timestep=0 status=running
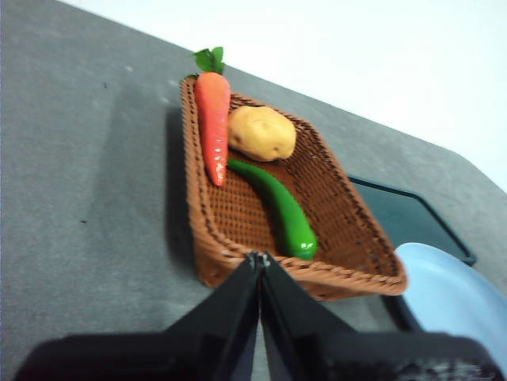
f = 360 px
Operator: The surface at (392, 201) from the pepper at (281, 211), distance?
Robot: about 12.0 inches
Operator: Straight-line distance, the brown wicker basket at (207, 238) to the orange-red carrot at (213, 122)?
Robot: about 7.6 inches
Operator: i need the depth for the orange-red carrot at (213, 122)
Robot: about 15.3 inches
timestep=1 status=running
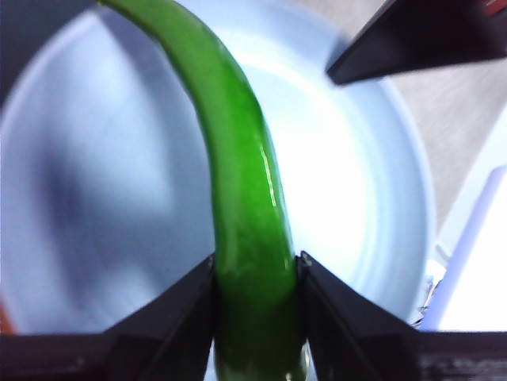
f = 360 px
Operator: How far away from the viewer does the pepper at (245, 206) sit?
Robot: about 4.5 inches
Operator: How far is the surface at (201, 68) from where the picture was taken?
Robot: about 5.2 inches
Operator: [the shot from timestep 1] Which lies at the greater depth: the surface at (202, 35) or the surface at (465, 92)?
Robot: the surface at (465, 92)
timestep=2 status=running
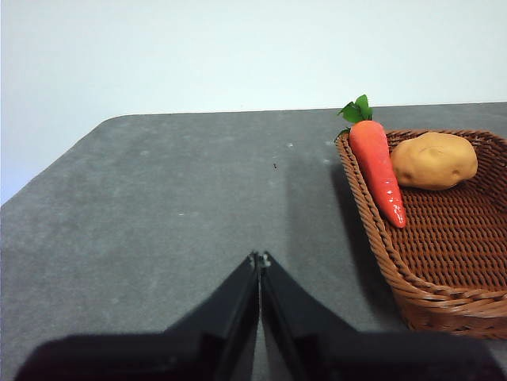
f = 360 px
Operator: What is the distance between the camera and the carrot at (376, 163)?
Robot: about 15.4 inches
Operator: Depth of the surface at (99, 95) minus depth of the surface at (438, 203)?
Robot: about 14.7 inches
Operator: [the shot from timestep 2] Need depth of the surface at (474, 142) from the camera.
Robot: about 17.6 inches
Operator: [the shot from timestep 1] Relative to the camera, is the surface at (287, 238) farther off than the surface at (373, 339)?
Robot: yep
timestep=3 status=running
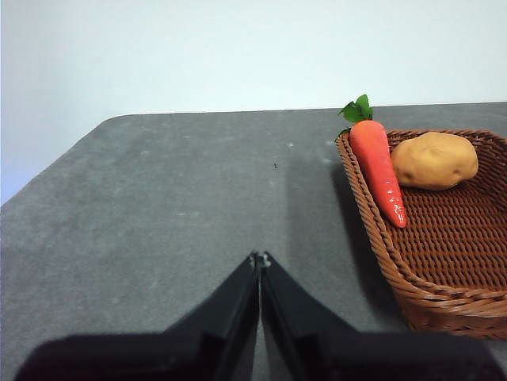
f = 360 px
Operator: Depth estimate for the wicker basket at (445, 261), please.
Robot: about 12.4 inches
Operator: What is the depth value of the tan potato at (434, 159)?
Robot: about 15.5 inches
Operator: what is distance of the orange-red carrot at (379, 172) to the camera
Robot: about 15.1 inches
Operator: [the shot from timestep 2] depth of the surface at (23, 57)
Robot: about 28.9 inches
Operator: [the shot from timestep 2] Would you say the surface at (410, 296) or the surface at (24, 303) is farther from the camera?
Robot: the surface at (24, 303)
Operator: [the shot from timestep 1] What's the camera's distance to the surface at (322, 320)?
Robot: about 3.9 inches
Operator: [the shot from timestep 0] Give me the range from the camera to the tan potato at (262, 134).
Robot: about 16.7 inches
